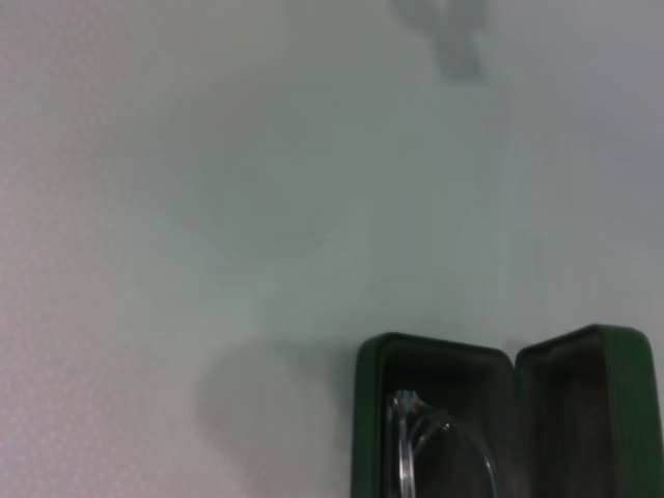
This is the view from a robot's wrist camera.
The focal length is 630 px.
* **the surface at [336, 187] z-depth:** 260 millimetres
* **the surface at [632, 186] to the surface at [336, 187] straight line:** 195 millimetres
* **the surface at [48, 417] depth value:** 193 millimetres
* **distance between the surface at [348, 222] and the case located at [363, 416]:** 78 millimetres
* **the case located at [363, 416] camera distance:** 228 millimetres
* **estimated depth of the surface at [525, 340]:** 281 millimetres
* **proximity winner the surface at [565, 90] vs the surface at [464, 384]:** the surface at [464, 384]
